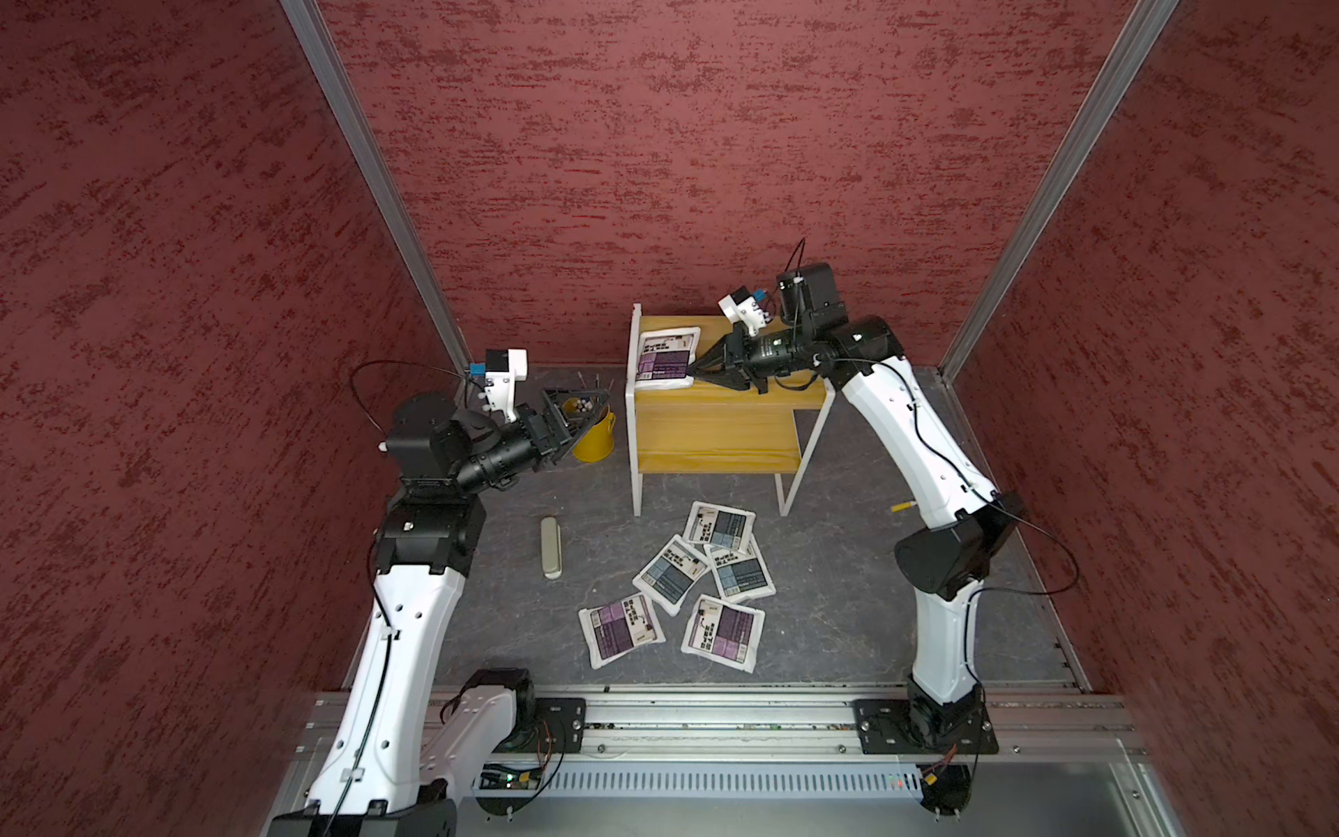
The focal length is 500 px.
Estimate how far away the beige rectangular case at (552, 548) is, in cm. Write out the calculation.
True span ≈ 11.2 cm
Edge pixels: (552, 516), (552, 579)
Apparent span = 579 - 516 = 63 px
Distance from the camera = focal length · true span / apparent span = 500 · 11.2 / 63 = 88.9 cm
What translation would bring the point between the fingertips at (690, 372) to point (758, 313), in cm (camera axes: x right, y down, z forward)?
9.5, -8.2, -1.9
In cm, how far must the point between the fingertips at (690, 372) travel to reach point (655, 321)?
16.4
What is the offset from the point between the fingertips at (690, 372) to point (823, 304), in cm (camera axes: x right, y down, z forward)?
15.6, -7.0, -13.0
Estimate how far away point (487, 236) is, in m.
1.00
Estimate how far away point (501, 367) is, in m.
0.58
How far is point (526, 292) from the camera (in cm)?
110.3
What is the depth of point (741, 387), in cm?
69.2
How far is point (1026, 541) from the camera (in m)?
1.01
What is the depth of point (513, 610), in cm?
86.7
